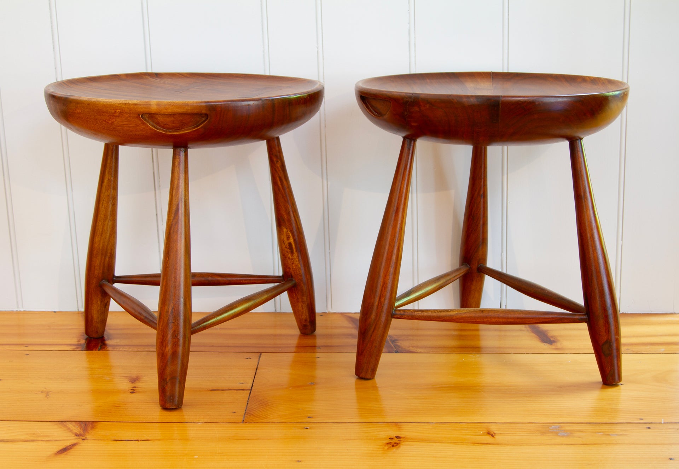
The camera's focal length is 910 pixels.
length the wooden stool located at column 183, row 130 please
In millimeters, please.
435 mm
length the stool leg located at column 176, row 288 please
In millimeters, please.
338 mm
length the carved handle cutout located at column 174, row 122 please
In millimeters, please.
79 mm
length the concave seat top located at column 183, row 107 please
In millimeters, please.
343 mm
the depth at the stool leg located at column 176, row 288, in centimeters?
118.8 cm
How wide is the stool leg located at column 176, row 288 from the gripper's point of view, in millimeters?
37 mm
